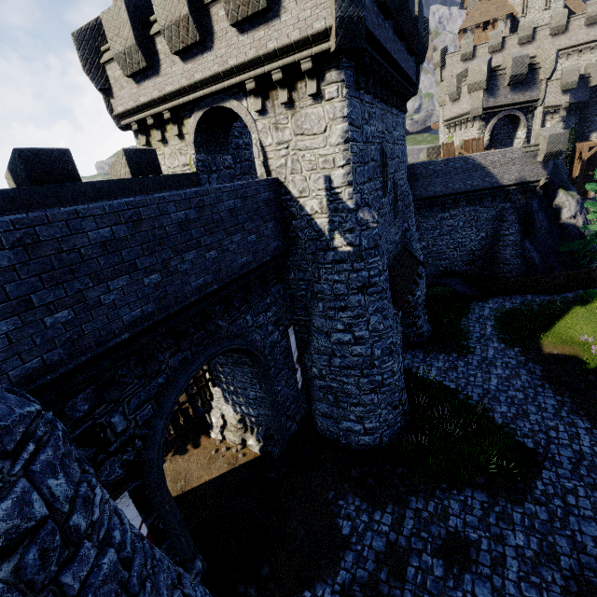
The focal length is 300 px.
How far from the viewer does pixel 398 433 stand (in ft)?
42.3

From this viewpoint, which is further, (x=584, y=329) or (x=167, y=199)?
(x=584, y=329)

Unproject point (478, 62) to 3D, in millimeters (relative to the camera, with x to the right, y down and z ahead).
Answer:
(14352, -18802, 23734)

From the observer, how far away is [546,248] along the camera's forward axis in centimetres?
2416

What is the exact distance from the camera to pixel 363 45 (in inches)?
319

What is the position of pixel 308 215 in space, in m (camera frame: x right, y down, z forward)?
(0.35, -2.98, 10.77)

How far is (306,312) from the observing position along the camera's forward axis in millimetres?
12594

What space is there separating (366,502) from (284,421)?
4313mm

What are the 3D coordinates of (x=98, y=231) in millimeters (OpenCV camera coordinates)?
(-3729, -1243, 5562)

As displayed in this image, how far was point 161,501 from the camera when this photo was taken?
7.44 metres

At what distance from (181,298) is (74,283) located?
91.4 inches

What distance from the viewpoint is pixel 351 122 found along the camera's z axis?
915 centimetres

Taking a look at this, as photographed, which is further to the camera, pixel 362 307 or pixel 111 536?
pixel 362 307

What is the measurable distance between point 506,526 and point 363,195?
11507mm

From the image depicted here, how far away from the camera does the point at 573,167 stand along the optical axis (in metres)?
38.0

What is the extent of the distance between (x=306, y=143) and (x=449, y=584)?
1361 centimetres

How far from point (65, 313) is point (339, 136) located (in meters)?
8.50

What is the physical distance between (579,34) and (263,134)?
46.6 metres

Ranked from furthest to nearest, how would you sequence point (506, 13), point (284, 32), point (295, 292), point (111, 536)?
point (506, 13) > point (295, 292) > point (284, 32) > point (111, 536)

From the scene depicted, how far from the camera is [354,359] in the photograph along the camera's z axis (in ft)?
37.6

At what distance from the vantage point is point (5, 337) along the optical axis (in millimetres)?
4500

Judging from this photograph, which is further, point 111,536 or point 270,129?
point 270,129

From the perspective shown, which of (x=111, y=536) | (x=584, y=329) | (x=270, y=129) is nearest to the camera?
(x=111, y=536)
